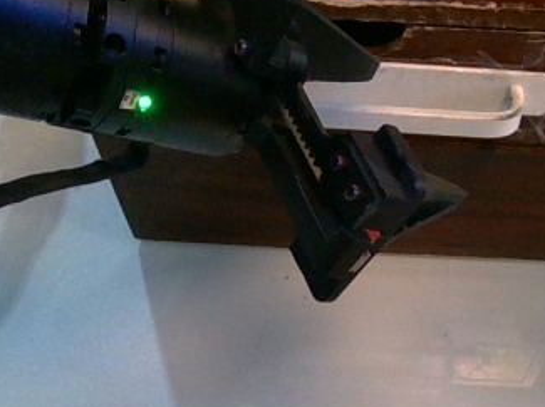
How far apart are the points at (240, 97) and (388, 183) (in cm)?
5.7
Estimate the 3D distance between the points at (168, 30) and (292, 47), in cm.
3.8
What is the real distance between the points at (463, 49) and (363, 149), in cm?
18.9
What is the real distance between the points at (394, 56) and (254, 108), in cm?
17.1
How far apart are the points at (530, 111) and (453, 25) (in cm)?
7.0
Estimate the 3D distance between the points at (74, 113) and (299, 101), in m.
0.071
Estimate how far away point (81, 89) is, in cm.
18.5
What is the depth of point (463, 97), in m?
0.383
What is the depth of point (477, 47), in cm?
36.5
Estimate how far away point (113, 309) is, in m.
0.476
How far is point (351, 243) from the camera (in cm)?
19.9
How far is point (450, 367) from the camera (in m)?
0.633
